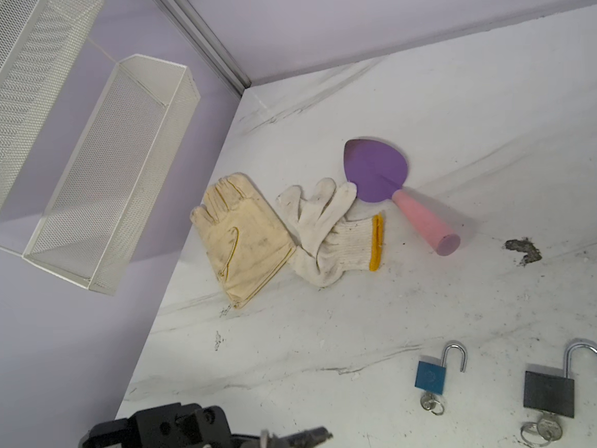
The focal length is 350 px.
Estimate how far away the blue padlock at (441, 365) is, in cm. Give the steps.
True span ≈ 6.6 cm
Edges: (422, 405), (454, 341)
Span in pixels = √((454 - 422)² + (405 - 341)²) = 72 px
Depth = focal length · true span / span in pixels = 350 · 6.6 / 72 = 32.1 cm
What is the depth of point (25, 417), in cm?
54.9
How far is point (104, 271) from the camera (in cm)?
46.2
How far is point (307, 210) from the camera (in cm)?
49.4
